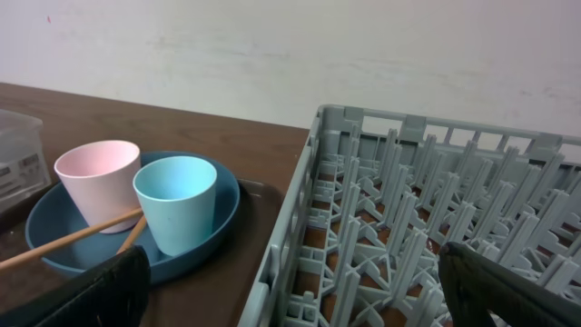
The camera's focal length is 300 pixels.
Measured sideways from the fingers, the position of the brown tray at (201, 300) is 8.0 centimetres to the left.
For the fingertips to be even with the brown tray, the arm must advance 11.9 centimetres.
